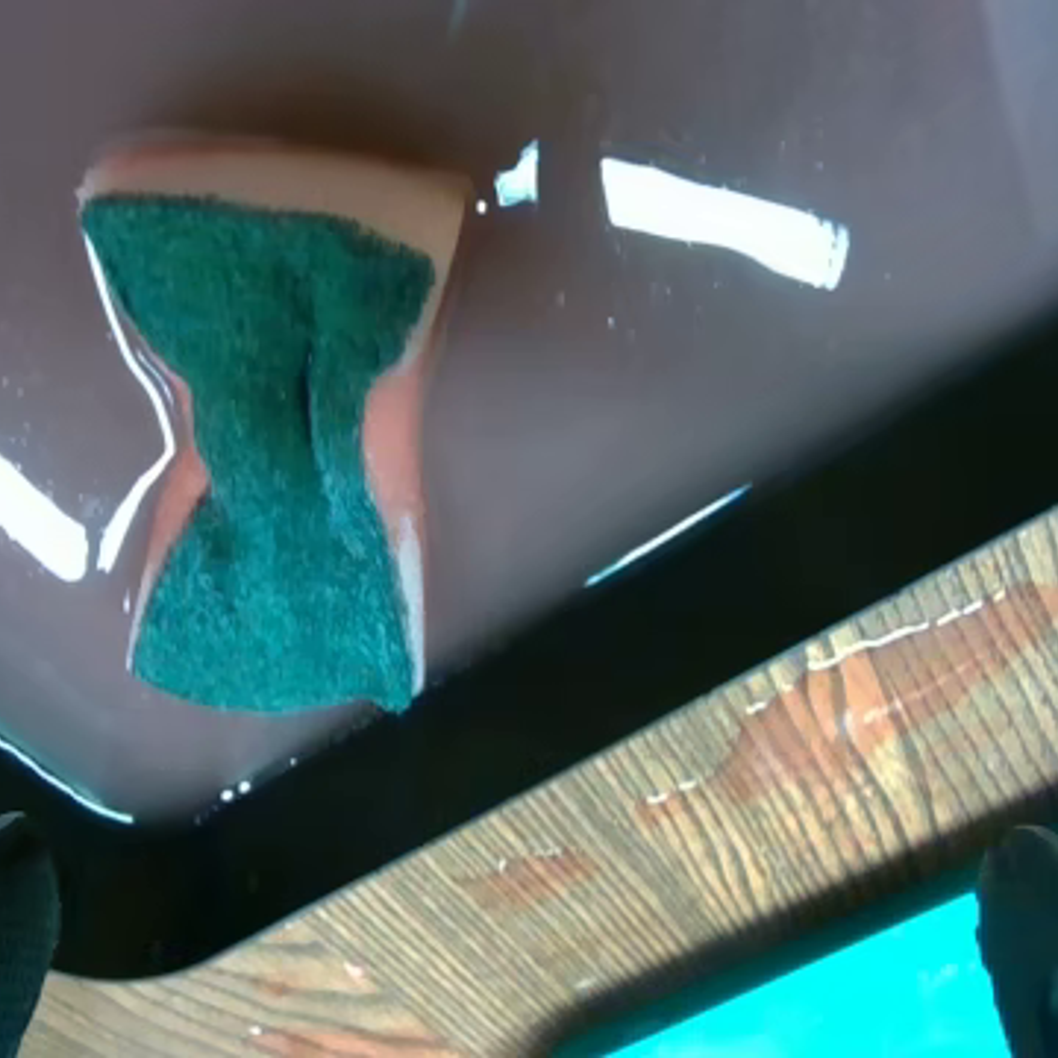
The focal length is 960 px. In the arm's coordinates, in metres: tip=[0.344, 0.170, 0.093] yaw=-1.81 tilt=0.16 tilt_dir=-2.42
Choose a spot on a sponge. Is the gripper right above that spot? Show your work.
Sponge: at (271, 295)
Where the gripper would land: (448, 449)
Error right in the picture ~ -0.023 m
Error up in the picture ~ 0.042 m
Picture right, in the arm's axes = (cos(yaw), sin(yaw)) = (cos(-1.81), sin(-1.81)) = (-0.237, -0.972)
Picture up, in the arm's axes = (-sin(yaw), cos(yaw)) = (0.972, -0.237)
Move = error right * picture right + error up * picture up = -0.023 * (-0.237, -0.972) + 0.042 * (0.972, -0.237) = (0.046, 0.012) m
Target = tip + move = (0.344, 0.170) + (0.046, 0.012) = (0.390, 0.182) m
Length of the move = sqrt(0.046**2 + 0.012**2) = 0.048 m
Lined up (within 0.02 m)? 0.048 >= 0.02, so no
